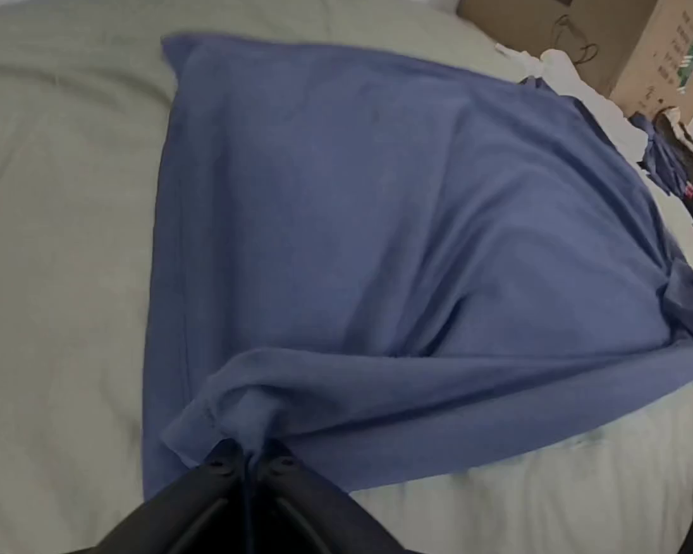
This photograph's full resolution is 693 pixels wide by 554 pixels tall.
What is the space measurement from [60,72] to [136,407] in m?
0.334

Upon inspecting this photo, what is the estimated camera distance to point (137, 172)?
177 millimetres

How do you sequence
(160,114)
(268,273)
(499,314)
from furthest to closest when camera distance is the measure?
(160,114), (499,314), (268,273)

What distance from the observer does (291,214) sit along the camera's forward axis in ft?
0.597

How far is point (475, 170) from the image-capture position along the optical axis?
0.258 m

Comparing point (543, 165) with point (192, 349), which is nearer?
point (192, 349)

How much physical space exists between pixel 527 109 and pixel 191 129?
38.8 centimetres

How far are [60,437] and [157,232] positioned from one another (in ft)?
0.347

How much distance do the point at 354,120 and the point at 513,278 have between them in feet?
0.495

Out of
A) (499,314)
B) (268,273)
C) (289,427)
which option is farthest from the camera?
(499,314)

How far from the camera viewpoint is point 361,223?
193 mm

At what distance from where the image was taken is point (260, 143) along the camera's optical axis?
0.205 m

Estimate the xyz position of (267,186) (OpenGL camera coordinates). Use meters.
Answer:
(-0.042, 0.050, -0.188)

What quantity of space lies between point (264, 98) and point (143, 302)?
0.571ft

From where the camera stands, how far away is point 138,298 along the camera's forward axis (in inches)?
5.37

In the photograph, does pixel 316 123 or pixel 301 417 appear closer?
pixel 301 417

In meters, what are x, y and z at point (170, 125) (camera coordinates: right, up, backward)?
(-0.112, 0.104, -0.206)

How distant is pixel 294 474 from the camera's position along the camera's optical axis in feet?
0.263

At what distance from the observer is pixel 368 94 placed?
0.279m

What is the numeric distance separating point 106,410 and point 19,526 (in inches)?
2.41

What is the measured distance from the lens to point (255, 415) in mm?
114

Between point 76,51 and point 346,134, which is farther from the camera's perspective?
point 76,51

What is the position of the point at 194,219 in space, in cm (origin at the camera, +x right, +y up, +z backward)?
(-7.4, 2.9, -16.5)
